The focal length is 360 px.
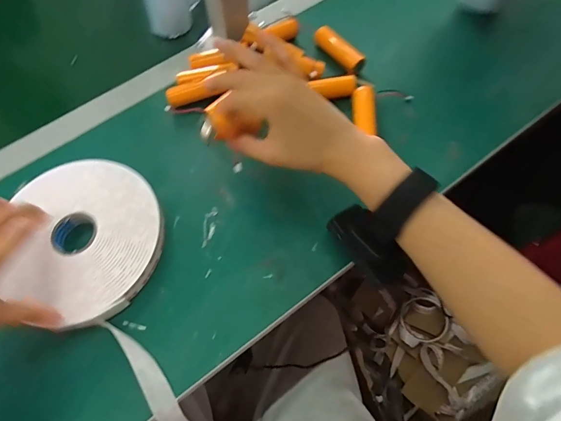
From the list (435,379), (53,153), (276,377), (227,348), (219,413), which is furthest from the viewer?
(435,379)

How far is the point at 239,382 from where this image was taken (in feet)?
2.080

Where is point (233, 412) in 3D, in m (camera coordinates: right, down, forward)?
(-0.081, 0.346, 0.612)

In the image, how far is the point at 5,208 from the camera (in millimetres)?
272

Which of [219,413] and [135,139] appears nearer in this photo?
[135,139]

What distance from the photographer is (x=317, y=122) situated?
275mm

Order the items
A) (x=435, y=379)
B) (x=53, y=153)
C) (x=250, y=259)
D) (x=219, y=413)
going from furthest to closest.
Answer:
(x=435, y=379), (x=219, y=413), (x=53, y=153), (x=250, y=259)

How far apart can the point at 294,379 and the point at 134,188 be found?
38.3 centimetres

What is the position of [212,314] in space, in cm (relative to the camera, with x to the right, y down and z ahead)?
(-6.0, 9.1, 31.0)

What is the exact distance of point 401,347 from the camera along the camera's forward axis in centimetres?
76.9

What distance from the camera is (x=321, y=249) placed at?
0.337m

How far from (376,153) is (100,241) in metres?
0.251

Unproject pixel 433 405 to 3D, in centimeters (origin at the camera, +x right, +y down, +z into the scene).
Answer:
(28.6, 36.8, 70.9)

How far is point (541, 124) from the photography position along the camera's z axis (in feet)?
2.689

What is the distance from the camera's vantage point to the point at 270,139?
290 mm

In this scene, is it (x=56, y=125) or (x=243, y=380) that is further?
(x=243, y=380)

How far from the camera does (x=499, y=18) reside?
0.490 m

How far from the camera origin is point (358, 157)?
0.274 m

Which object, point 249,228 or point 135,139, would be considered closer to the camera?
point 249,228

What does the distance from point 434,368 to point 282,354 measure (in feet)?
1.093

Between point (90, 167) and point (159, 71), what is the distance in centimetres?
17.4

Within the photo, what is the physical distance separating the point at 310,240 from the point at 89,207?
0.213 meters

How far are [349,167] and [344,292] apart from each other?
561mm
